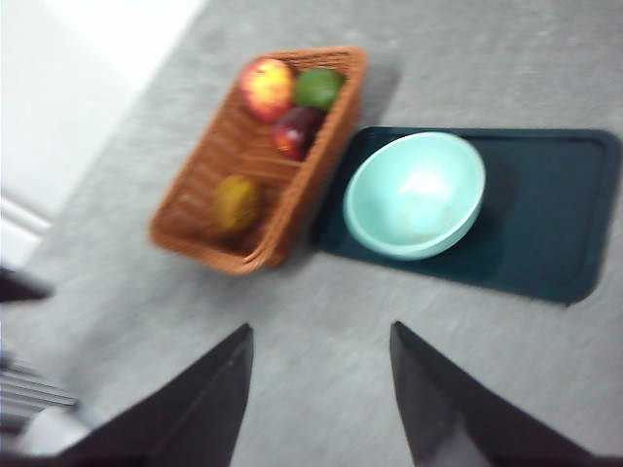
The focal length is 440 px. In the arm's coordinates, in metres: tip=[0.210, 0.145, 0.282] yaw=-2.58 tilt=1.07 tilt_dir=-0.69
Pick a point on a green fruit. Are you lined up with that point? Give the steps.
Green fruit: pixel (316, 88)
Spot straight below the gripper: (501, 462)
Error right in the picture: about -0.101 m
Error up in the picture: about 0.376 m
Picture right, in the arm's axes = (cos(yaw), sin(yaw)) = (cos(-2.58), sin(-2.58)) = (-0.846, -0.533)
Picture up, in the arm's axes = (-sin(yaw), cos(yaw)) = (0.533, -0.846)
Move = error right * picture right + error up * picture up = -0.101 * (-0.846, -0.533) + 0.376 * (0.533, -0.846) = (0.286, -0.264) m
Goal = tip + move = (0.210, 0.145) + (0.286, -0.264) = (0.496, -0.119) m
Length of the move = sqrt(0.286^2 + (-0.264)^2) = 0.389 m
Lined up (within 0.02 m)? 0.389 >= 0.02, so no
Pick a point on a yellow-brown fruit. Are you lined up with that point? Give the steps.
Yellow-brown fruit: pixel (237, 201)
Spot straight below the gripper: (501, 462)
Error right in the picture: about -0.206 m
Error up in the picture: about 0.257 m
Picture right, in the arm's axes = (cos(yaw), sin(yaw)) = (cos(-2.58), sin(-2.58)) = (-0.846, -0.533)
Picture up, in the arm's axes = (-sin(yaw), cos(yaw)) = (0.533, -0.846)
Move = error right * picture right + error up * picture up = -0.206 * (-0.846, -0.533) + 0.257 * (0.533, -0.846) = (0.311, -0.108) m
Goal = tip + move = (0.210, 0.145) + (0.311, -0.108) = (0.521, 0.037) m
Length of the move = sqrt(0.311^2 + (-0.108)^2) = 0.329 m
Lined up (within 0.02 m)? 0.329 >= 0.02, so no
